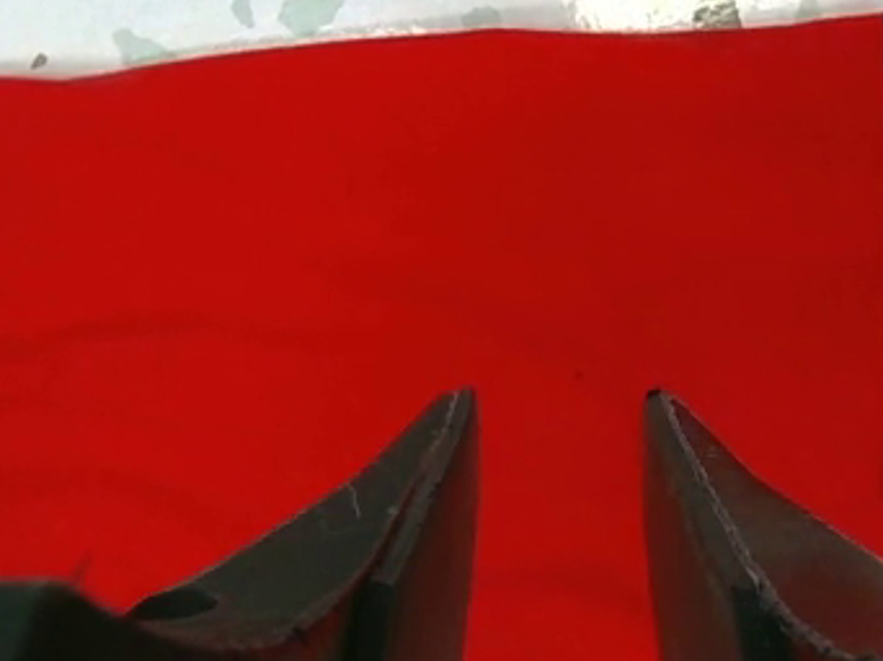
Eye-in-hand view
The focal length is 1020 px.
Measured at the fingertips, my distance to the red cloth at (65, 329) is 7.3 inches.
